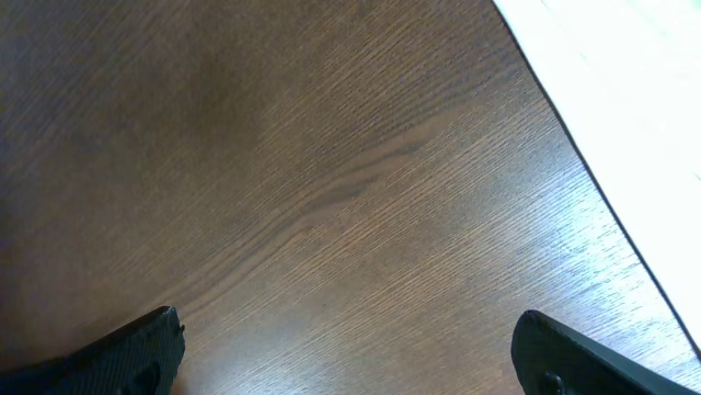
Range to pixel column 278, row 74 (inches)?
Roughly 9 in.
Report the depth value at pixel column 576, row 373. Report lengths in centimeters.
Its depth is about 7 cm.
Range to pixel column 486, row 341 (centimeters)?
About 27 cm from the camera.
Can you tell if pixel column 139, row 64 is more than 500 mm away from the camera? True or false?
false
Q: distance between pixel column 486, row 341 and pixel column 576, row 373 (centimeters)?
~22 cm
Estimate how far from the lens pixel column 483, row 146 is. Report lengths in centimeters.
Estimated at 23 cm.
